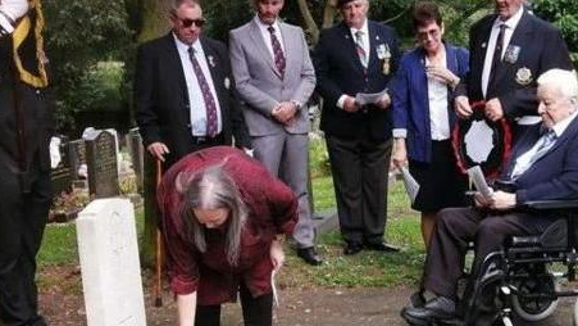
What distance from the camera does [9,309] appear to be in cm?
595

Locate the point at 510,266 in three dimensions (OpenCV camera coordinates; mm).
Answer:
(1222, 568, 5241)

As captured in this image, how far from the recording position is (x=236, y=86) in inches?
300

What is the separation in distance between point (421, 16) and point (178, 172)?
112 inches

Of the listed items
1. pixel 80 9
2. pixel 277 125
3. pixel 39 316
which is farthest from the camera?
pixel 80 9

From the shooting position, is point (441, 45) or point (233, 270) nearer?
point (233, 270)

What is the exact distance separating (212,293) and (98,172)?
10.3 m

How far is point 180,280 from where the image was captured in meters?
4.88

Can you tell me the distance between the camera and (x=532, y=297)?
554cm

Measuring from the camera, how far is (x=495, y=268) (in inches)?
203

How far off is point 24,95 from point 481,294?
2895 mm

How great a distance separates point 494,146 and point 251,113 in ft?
7.03

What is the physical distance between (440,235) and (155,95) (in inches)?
99.5

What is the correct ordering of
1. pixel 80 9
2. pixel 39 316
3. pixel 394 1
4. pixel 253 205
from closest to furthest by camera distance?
pixel 253 205
pixel 39 316
pixel 80 9
pixel 394 1

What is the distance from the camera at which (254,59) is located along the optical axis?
773 centimetres

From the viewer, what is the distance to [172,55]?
697cm

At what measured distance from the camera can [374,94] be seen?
8011 mm

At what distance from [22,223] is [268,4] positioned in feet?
8.89

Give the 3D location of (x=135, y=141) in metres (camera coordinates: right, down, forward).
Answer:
(-2.66, -0.36, 17.06)

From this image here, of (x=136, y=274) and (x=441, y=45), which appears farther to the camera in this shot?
(x=441, y=45)

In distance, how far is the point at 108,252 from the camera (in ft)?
15.4

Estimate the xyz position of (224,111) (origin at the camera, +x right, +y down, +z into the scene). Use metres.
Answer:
(-0.46, -0.38, 7.12)

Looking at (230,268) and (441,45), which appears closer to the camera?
(230,268)
